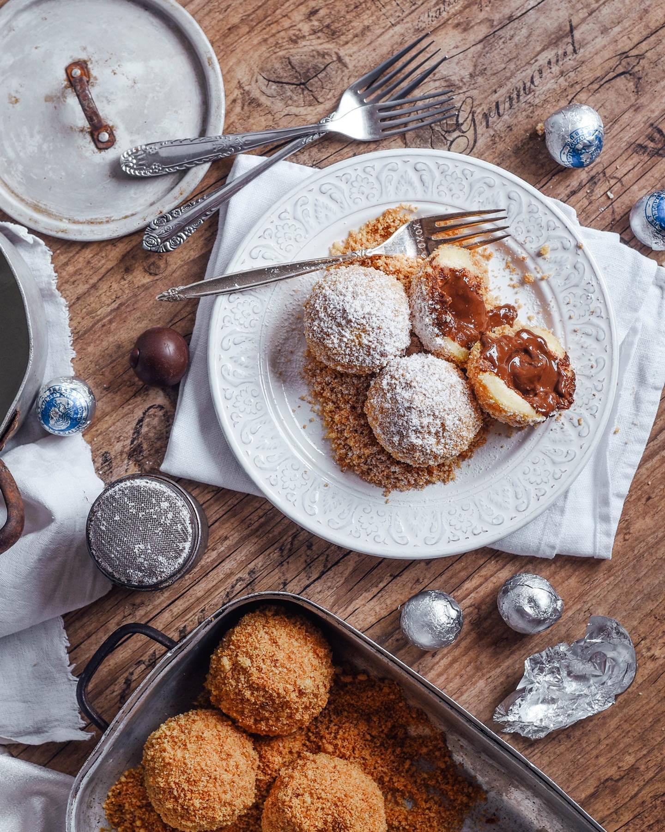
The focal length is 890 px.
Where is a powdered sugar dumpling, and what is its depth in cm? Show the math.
Position in the image: (422, 410)
Opposite edges: (378, 374), (469, 446)
Size in the image = √((469 − 378)² + (446 − 374)²) = 116 px
Physical size ≈ 5.9 cm
Depth = focal length × physical size ÷ size in the image = 890 × 5.9 ÷ 116 = 45.3 cm
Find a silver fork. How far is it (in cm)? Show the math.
Position in the image: (396, 243)
Opposite edges: (157, 298), (506, 218)
Size in the image = √((506 − 157)² + (298 − 218)²) = 358 px
Physical size ≈ 19.4 cm
Depth = focal length × physical size ÷ size in the image = 890 × 19.4 ÷ 358 = 48.2 cm
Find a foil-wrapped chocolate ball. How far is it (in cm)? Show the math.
Position in the image: (528, 603)
Opposite edges: (498, 590), (560, 616)
Size in the image = √((560 − 498)² + (616 − 590)²) = 67 px
Physical size ≈ 3.6 cm
Depth = focal length × physical size ÷ size in the image = 890 × 3.6 ÷ 67 = 47.8 cm
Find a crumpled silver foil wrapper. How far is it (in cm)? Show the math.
Position in the image: (570, 681)
Opposite edges: (502, 729), (630, 639)
Size in the image = √((630 − 502)² + (729 − 639)²) = 156 px
Physical size ≈ 8.7 cm
Depth = focal length × physical size ÷ size in the image = 890 × 8.7 ÷ 156 = 49.6 cm
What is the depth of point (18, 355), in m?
0.47
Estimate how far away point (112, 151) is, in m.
0.51
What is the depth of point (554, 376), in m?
0.46
